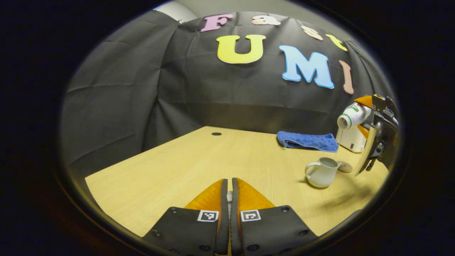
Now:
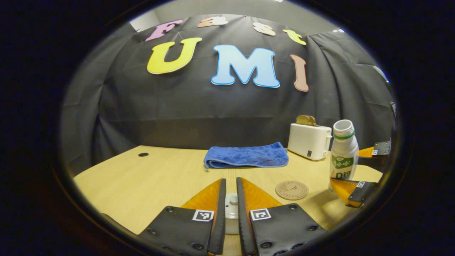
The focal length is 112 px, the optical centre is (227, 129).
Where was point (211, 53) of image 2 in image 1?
[277, 51]
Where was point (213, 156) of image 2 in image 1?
[288, 138]
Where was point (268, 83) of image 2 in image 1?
[325, 84]
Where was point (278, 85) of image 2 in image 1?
[332, 86]
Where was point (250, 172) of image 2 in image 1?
[314, 152]
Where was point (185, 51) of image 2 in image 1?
[254, 46]
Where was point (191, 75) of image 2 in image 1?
[262, 69]
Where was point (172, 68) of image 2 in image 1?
[247, 60]
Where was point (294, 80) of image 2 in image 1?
[343, 83]
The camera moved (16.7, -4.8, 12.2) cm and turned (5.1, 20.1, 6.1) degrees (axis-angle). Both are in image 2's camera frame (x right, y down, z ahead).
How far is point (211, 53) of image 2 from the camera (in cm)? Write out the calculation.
In image 1: (277, 51)
Lens distortion: too large to triangulate
Depth ~ 53.2 cm
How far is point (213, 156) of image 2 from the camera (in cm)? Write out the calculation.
In image 1: (288, 138)
Lens distortion: too large to triangulate
Depth ~ 41.4 cm
